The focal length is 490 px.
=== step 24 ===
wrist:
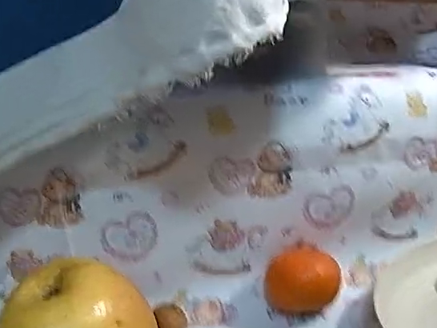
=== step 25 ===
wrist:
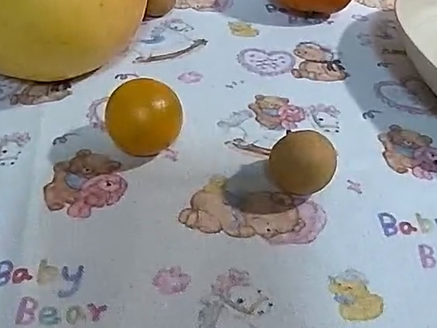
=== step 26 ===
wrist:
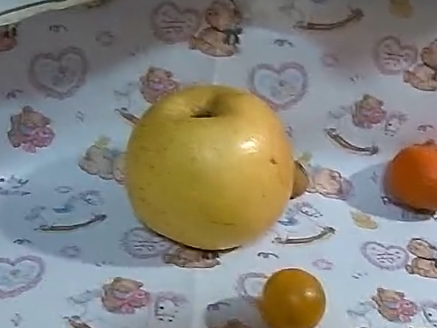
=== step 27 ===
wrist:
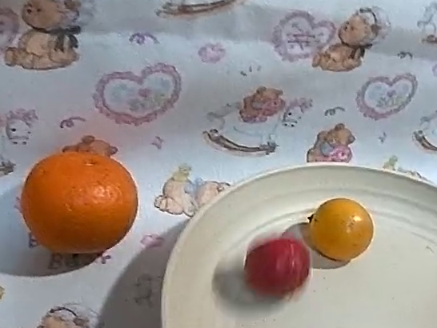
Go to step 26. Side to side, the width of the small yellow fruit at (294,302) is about twenty-nine millimetres.
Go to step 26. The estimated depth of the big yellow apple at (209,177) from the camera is two hundred fourteen millimetres.
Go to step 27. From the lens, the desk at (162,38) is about one hundred eighty-one millimetres away.
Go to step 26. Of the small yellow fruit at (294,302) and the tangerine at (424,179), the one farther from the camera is the tangerine.
